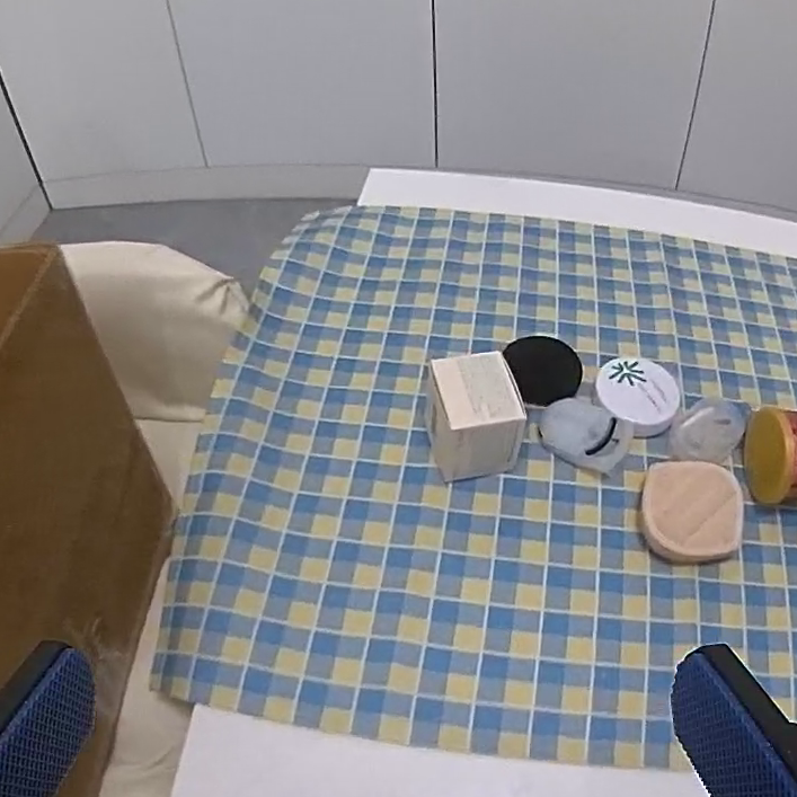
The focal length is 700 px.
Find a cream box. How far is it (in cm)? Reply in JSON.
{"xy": [477, 415], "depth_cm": 37.1}
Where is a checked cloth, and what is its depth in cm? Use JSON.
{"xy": [499, 593], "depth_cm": 36.6}
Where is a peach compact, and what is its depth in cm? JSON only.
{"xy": [691, 511], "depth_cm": 36.7}
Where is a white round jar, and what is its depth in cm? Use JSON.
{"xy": [637, 392], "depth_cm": 41.9}
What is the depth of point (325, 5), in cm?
100.8
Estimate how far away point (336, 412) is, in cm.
44.5
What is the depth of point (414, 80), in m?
1.113
